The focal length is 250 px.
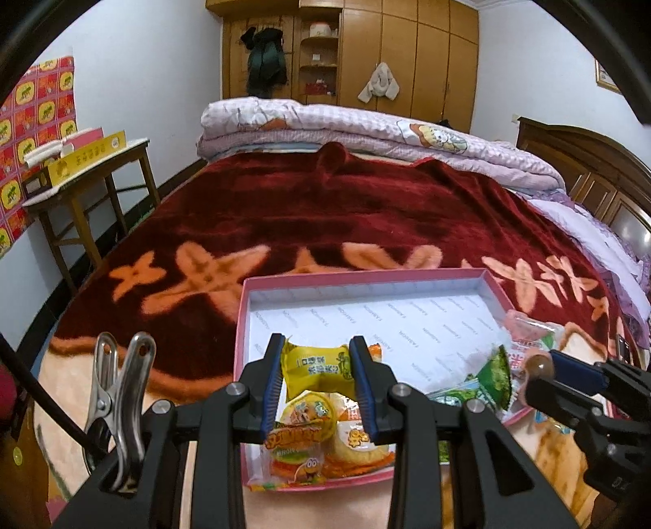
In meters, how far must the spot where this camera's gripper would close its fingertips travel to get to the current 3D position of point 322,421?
0.057

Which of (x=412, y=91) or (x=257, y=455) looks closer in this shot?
(x=257, y=455)

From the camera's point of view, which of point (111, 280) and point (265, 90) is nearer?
point (111, 280)

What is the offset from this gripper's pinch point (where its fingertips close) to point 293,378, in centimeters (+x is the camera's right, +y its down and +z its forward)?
(-0.9, 0.8, -3.0)

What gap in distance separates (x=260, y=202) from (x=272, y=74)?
2.786m

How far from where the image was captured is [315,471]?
119mm

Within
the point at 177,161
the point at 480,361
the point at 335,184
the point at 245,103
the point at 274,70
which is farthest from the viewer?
the point at 274,70

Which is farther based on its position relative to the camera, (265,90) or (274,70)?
(265,90)

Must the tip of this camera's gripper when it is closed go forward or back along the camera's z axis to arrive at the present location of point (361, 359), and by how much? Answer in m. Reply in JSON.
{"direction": "back", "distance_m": 0.034}

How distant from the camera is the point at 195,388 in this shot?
0.175 meters

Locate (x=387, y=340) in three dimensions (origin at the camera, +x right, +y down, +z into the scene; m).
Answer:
(0.066, 0.057, 0.216)

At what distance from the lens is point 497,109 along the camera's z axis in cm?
155.9

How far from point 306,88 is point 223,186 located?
2.670 metres

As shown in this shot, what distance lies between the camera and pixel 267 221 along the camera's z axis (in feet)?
1.164

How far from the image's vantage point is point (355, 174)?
58.5 cm

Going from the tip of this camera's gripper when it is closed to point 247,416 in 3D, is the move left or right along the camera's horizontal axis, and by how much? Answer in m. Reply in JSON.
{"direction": "left", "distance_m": 0.022}

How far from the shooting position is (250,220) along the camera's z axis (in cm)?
36.1

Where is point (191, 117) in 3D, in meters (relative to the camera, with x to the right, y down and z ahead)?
(-1.239, -1.612, 1.891)

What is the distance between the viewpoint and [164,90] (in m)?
1.326

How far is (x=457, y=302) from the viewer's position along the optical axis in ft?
0.831

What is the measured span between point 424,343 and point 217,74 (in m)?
3.500

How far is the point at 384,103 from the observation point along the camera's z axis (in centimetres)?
207.9

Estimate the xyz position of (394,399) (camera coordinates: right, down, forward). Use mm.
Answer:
(26, 40, 72)

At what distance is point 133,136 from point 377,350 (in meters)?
1.925

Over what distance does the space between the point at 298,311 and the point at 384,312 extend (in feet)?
0.275

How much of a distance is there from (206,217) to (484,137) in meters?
2.876

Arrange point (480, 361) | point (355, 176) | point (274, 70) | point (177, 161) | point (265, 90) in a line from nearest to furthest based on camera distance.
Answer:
point (480, 361)
point (355, 176)
point (177, 161)
point (274, 70)
point (265, 90)
